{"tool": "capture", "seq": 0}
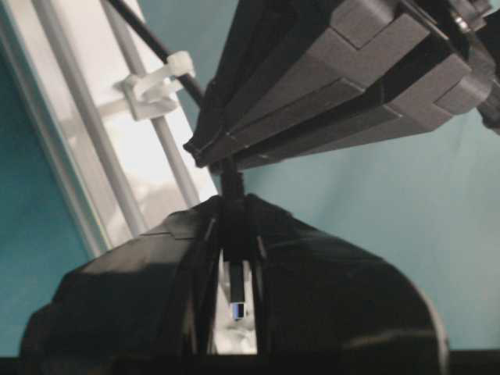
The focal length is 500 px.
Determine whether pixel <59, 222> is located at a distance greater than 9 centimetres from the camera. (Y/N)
Y
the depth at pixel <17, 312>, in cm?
19.6 centimetres
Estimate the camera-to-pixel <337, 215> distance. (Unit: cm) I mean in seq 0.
30.9 centimetres
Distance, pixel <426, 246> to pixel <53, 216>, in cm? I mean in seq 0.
25.9 centimetres
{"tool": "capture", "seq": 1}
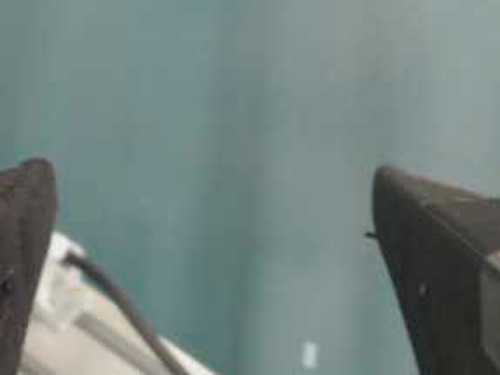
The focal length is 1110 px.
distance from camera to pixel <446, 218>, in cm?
12.6 centimetres
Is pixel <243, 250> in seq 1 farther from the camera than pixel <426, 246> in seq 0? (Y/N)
Y
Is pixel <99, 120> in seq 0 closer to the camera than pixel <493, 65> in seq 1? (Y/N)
Y
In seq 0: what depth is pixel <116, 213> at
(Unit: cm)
20.0 centimetres
